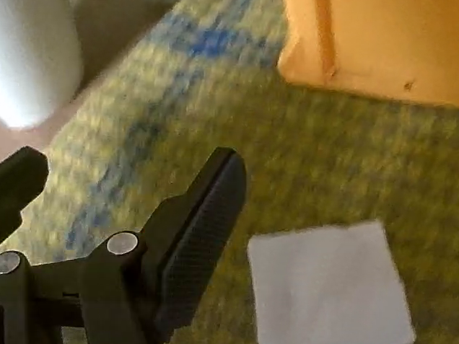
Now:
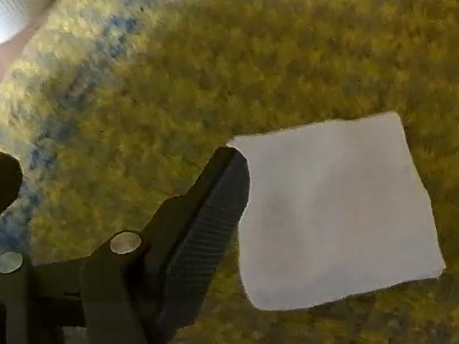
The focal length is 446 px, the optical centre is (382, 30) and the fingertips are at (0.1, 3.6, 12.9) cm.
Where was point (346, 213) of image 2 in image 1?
[340, 297]
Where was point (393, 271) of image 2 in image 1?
[375, 341]
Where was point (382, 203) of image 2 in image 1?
[367, 290]
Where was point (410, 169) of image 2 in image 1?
[390, 265]
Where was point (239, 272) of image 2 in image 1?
[257, 339]
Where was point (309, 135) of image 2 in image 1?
[310, 236]
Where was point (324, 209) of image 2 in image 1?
[322, 293]
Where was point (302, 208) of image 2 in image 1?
[305, 291]
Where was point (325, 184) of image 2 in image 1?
[323, 275]
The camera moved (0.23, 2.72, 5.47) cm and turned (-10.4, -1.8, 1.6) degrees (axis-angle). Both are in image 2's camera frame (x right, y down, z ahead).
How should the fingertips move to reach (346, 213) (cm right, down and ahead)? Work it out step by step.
Same point in image 1: (340, 297)
Lens distortion: too large to triangulate
Depth: about 16.2 cm
Right of the camera: about -1.4 cm
Down from the camera: about 7.1 cm
From the fingertips = (right, down, depth) - fingertips = (-1.4, 7.1, 16.2) - (0.1, 3.6, 12.9) = (-1.5, 3.5, 3.3) cm
Between the fingers? no
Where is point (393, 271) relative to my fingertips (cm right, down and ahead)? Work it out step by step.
Same point in image 1: (375, 341)
Lens distortion: too large to triangulate
Depth: about 14.8 cm
Right of the camera: about 0.4 cm
Down from the camera: about 8.9 cm
From the fingertips = (right, down, depth) - fingertips = (0.4, 8.9, 14.8) - (0.1, 3.6, 12.9) = (0.3, 5.3, 1.9) cm
Between the fingers? no
